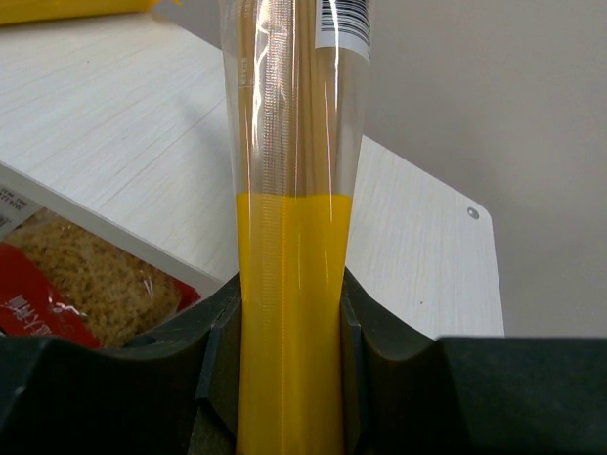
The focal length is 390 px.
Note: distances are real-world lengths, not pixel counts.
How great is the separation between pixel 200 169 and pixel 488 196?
0.920 ft

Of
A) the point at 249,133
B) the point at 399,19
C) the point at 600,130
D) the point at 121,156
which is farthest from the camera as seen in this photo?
the point at 399,19

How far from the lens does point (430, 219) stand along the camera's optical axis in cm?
28.7

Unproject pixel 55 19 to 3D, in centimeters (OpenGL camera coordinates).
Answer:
(-15.9, 13.3, -24.4)

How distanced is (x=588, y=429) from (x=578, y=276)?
40.6cm

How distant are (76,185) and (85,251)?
224mm

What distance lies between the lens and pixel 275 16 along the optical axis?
0.116 m

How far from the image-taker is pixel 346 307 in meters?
0.098

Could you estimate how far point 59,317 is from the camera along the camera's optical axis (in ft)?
1.103

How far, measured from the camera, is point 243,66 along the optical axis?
0.118m

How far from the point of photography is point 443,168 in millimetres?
384

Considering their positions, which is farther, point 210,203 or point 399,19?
point 399,19

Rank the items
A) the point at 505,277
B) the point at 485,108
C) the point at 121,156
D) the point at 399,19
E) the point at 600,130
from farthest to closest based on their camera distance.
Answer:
1. the point at 505,277
2. the point at 399,19
3. the point at 485,108
4. the point at 600,130
5. the point at 121,156

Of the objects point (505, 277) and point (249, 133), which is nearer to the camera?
point (249, 133)

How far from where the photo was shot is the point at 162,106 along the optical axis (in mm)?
241

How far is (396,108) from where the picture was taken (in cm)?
40.1

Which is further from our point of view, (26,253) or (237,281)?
(26,253)

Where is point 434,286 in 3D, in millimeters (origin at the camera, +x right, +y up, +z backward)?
(83, -37, -241)

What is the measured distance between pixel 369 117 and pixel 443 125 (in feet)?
0.287

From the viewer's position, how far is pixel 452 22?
0.339 m

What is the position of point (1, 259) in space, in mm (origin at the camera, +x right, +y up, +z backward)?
(-257, -27, -329)

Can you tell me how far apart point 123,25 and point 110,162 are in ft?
0.469
